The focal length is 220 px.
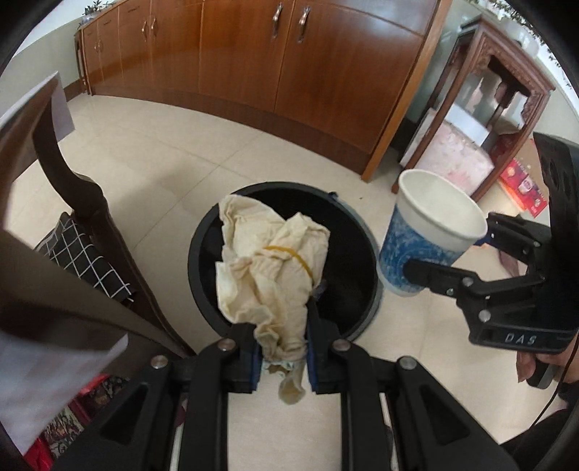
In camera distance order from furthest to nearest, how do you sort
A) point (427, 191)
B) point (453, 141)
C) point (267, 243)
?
point (453, 141) → point (427, 191) → point (267, 243)

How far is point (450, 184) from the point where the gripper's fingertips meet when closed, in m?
0.16

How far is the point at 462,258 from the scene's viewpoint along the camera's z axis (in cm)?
64.6

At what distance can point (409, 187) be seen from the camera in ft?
0.45

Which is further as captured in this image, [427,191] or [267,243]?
[427,191]

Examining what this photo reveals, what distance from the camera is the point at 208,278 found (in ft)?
0.85

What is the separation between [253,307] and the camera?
9.8cm

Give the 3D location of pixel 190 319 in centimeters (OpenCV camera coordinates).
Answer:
(-19.6, 15.3, 42.1)

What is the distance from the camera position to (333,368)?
0.231ft

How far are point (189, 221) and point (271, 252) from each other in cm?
50.5

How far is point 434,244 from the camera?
0.11m

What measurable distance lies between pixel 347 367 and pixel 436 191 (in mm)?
151

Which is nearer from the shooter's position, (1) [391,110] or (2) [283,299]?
(2) [283,299]

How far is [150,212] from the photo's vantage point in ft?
1.77

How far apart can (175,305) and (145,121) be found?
927mm

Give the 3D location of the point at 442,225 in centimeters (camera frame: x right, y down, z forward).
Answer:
(8.8, -1.2, 9.9)

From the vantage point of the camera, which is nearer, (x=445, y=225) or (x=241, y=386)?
(x=241, y=386)

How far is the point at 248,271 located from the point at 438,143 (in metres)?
0.77

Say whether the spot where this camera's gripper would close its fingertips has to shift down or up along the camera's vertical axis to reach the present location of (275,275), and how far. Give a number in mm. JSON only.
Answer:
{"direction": "up", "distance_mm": 21}

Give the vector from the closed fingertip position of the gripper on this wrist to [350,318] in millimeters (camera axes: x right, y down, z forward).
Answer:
(85, 55, 131)

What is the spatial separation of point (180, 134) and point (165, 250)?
0.54 metres

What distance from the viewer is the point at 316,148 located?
0.76 meters

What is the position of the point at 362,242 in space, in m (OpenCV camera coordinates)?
(0.112, -0.006, 0.299)

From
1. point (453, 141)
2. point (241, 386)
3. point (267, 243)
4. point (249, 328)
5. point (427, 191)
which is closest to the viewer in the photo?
point (241, 386)

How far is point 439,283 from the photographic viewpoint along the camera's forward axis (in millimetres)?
112

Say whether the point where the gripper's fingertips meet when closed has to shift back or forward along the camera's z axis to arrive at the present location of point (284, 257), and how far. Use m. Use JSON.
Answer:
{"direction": "back", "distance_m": 0.022}

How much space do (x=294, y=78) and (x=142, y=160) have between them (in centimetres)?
60.1
